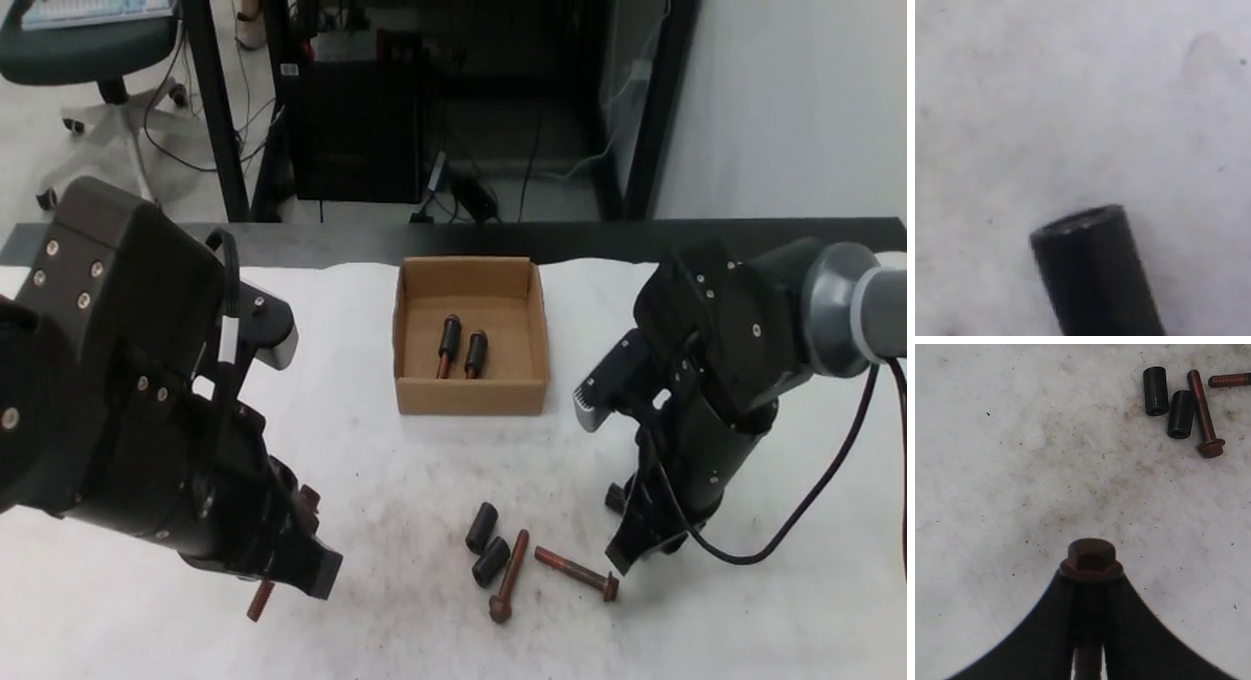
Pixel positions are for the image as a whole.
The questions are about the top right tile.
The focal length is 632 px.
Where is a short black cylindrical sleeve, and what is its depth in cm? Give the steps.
Pixel: (1105, 305)
Endpoints: (1059, 326), (1150, 295)
Size in pixels = √((1150 − 1059)² + (326 − 295)²) = 96 px
Real size ≈ 1.7 cm
Depth = focal length × real size / size in pixels = 632 × 1.7 / 96 = 11.2 cm
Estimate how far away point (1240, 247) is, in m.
0.123
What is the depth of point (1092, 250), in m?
0.106
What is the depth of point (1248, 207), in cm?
12.2
